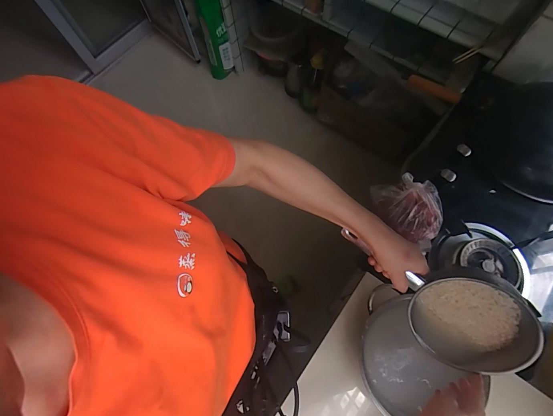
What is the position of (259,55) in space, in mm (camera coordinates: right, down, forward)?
(-106, -925, 1724)

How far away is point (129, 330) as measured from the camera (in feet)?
0.697

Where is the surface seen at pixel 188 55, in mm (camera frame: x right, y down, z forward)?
(-650, -1132, 2110)

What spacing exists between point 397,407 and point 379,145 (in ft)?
4.287

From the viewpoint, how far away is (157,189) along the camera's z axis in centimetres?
24.4

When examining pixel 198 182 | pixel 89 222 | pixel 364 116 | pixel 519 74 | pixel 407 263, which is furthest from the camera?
pixel 364 116

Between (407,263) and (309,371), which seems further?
(309,371)

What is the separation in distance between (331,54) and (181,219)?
4.219ft

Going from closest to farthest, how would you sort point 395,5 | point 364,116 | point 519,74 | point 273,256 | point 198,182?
point 198,182, point 519,74, point 395,5, point 364,116, point 273,256

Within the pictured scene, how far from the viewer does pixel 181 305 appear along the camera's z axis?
251 mm

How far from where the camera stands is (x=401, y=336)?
0.543 metres

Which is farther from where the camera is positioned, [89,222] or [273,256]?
[273,256]

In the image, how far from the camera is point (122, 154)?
21.4cm

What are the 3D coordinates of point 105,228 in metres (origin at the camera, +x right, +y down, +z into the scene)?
(-0.122, 0.014, 0.203)

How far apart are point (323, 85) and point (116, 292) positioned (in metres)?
1.462

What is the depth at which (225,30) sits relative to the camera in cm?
162.7

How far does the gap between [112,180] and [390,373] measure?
569mm

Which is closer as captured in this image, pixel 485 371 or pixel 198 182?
pixel 198 182

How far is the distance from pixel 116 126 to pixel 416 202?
616mm

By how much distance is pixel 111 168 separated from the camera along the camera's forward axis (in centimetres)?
20.6

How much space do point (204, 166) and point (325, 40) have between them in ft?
3.899

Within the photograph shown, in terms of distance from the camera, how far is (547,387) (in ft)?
1.873

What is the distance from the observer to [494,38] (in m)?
0.838
